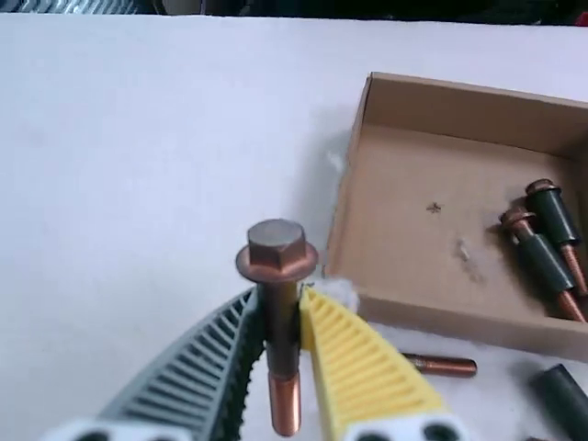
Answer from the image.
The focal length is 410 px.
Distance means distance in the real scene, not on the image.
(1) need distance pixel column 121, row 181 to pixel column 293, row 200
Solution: 12.1 cm.
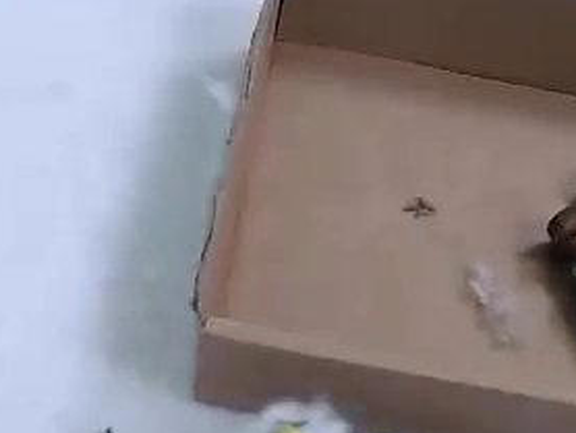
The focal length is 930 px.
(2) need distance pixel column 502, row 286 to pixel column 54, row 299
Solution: 13.6 cm.
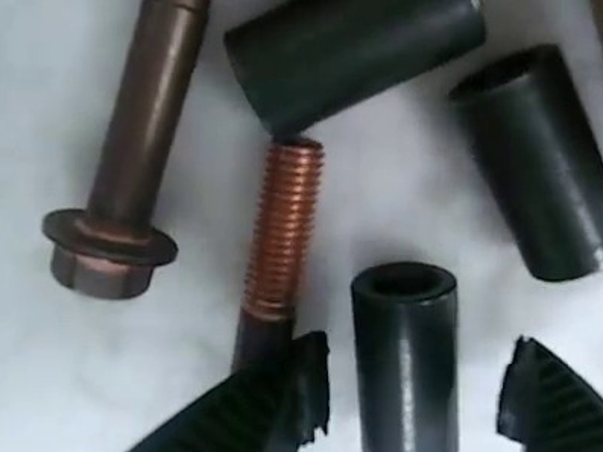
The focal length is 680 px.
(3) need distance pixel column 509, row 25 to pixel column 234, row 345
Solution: 7.3 cm.
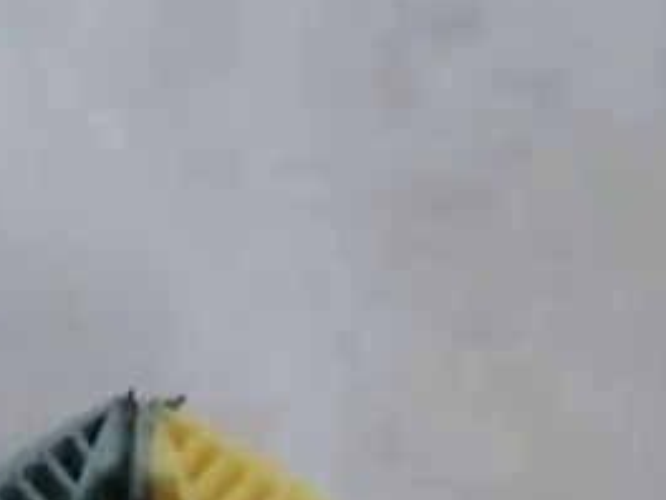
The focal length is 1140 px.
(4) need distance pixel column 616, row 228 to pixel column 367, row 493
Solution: 4.9 cm.
